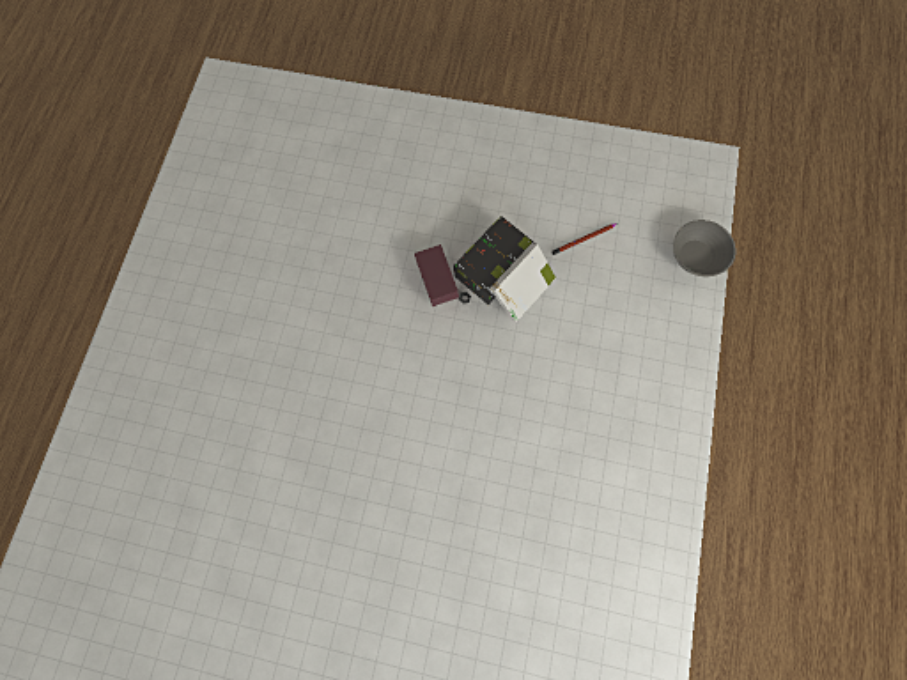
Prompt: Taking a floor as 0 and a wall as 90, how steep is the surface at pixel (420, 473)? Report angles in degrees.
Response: 0

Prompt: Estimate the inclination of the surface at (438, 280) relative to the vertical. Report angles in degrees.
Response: 90

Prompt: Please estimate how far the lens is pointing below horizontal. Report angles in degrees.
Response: 77

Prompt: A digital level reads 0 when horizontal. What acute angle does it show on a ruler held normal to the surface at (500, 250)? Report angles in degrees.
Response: 90

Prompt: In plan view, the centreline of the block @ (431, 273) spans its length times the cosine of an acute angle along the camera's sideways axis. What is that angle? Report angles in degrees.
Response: 71

